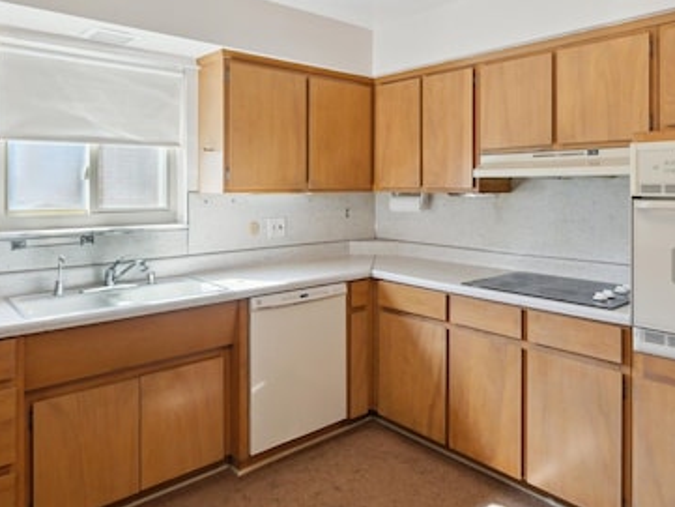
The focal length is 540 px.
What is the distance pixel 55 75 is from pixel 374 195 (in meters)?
2.14

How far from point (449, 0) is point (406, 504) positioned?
8.52 feet

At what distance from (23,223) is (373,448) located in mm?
2071

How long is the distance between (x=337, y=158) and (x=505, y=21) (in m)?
1.26

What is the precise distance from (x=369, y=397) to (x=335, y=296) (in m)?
0.70

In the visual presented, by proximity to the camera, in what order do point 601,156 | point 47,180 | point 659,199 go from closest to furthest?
point 659,199
point 601,156
point 47,180

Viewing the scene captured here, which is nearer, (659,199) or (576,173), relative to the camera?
(659,199)

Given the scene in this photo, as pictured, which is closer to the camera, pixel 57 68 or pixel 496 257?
pixel 57 68

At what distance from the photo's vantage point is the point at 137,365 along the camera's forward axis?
2438 millimetres

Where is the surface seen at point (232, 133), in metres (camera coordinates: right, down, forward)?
(-0.55, -0.65, 2.89)

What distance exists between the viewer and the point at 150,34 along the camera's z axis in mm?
2557

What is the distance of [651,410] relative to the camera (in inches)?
78.3

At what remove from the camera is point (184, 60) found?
2.98 metres

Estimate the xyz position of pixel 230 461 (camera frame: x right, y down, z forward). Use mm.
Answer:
(-519, 1031, 2826)

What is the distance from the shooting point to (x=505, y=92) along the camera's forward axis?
265cm

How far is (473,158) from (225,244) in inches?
60.2

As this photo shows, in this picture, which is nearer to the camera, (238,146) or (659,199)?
(659,199)

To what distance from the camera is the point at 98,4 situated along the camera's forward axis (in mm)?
2379

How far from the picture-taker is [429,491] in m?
2.58

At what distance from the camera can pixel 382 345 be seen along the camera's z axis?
318 centimetres

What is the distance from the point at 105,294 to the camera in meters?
2.72

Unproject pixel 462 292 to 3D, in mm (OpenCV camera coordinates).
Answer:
(628, 188, 2625)

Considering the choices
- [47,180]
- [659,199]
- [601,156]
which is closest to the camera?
[659,199]
